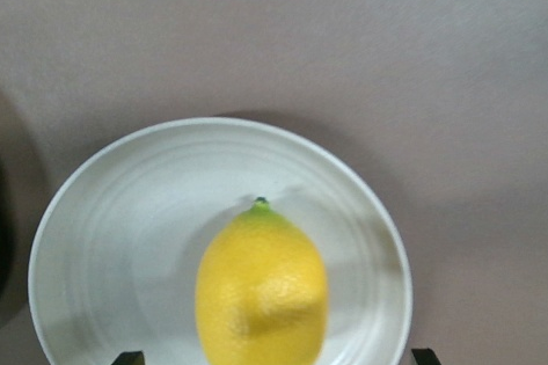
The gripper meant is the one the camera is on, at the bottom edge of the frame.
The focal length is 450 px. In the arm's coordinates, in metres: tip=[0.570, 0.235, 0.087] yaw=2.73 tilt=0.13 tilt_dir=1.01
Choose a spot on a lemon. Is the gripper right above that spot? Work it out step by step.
Lemon: at (262, 298)
Where the gripper would land: (284, 314)
Offset right in the picture ≈ -0.009 m
Offset up in the picture ≈ 0.007 m
Picture right, in the arm's axes = (cos(yaw), sin(yaw)) = (cos(2.73), sin(2.73)) = (-0.916, 0.400)
Picture up, in the arm's axes = (-sin(yaw), cos(yaw)) = (-0.400, -0.916)
Move = offset right × picture right + offset up × picture up = -0.009 × (-0.916, 0.400) + 0.007 × (-0.400, -0.916) = (0.005, -0.010) m
New position = tip + move = (0.570, 0.235) + (0.005, -0.010) = (0.575, 0.225) m
Distance to move = √(0.005² + (-0.010)²) = 0.011 m
Lined up (within 0.02 m)? 0.011 < 0.02, so yes
